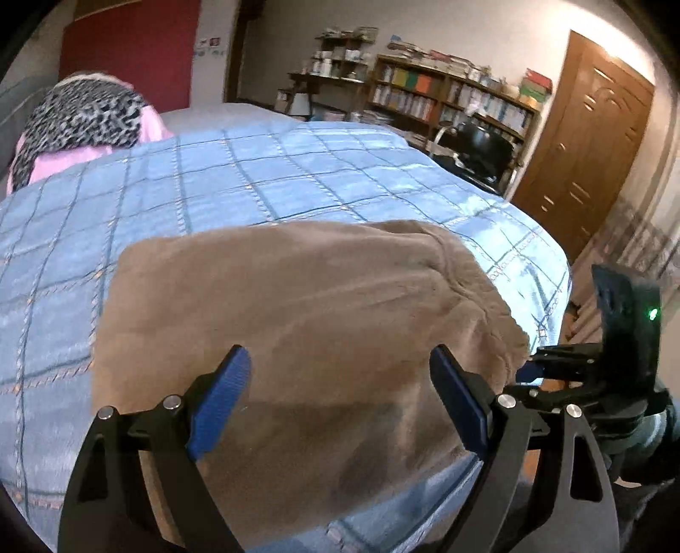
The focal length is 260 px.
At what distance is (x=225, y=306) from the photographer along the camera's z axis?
0.473 feet

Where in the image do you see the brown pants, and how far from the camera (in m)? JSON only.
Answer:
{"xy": [298, 306], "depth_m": 0.150}

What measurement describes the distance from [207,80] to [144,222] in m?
3.719

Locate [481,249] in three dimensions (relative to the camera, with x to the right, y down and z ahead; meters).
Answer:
(0.242, -0.050, 0.389)

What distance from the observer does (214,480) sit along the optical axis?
81 mm

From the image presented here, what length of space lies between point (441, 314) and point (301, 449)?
0.114 meters

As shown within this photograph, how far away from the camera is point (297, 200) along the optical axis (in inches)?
16.82

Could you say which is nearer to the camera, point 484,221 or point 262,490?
point 262,490

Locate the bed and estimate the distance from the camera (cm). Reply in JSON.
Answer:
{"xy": [298, 170], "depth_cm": 52.3}

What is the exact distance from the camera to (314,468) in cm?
9.4

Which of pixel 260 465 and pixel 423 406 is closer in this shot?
pixel 260 465

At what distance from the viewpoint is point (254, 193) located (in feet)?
1.379

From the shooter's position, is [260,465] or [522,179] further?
[522,179]

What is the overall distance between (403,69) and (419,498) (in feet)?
9.585

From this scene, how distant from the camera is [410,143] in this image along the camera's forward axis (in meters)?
2.157

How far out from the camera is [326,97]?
291.4cm

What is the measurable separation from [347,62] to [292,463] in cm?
351.2

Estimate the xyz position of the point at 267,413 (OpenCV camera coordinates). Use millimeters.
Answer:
(-33, 63, 109)

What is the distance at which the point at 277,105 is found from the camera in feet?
10.435
